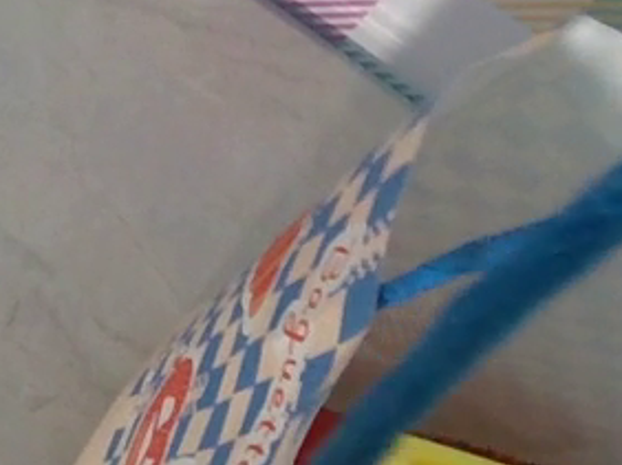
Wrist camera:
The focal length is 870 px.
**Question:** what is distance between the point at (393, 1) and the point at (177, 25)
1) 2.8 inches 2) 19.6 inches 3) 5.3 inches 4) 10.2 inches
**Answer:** 3

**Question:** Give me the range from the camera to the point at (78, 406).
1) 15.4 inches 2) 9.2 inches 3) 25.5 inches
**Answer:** 1

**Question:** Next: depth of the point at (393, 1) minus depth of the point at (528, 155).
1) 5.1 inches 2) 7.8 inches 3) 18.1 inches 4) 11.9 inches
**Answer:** 4

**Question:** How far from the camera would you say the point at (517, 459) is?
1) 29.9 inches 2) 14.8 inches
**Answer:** 2

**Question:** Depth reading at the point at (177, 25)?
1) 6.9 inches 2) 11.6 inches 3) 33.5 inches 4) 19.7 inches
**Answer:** 4

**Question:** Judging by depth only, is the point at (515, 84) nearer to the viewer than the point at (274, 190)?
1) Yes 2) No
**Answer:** 1

